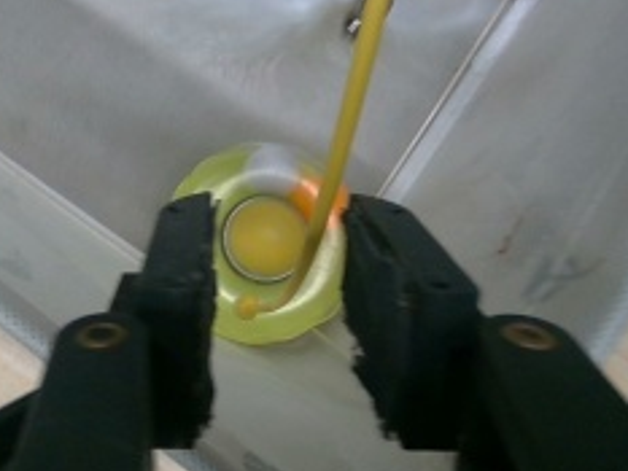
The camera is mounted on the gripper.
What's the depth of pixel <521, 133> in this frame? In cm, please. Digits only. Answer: 21.4
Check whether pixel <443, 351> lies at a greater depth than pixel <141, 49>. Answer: Nope
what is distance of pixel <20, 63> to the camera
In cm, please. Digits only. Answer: 28.1
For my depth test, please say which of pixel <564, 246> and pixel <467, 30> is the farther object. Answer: pixel <467, 30>
